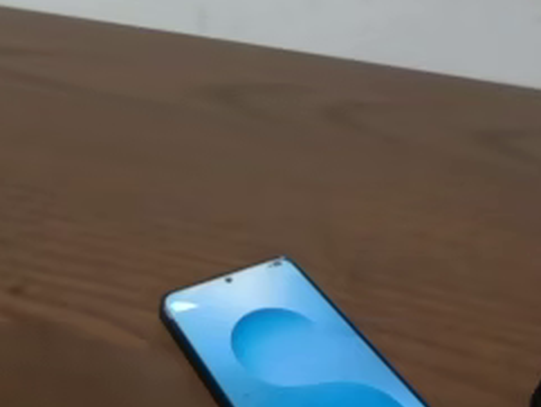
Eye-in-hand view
### farther from camera: point x=515, y=100 than point x=261, y=115? Answer yes or no.
Yes.

### farther from camera: point x=214, y=3 than point x=203, y=403? Answer yes or no.
Yes.

### Please tell me the depth of point x=223, y=14 as seen from the camera. Report lengths in cm. Answer in a sentence.
Seen from the camera, point x=223, y=14 lies at a depth of 59.7 cm.

### Quick one: depth of point x=310, y=37? Report lengths in cm. Answer in a sentence.
Point x=310, y=37 lies at roughly 60.7 cm from the camera.

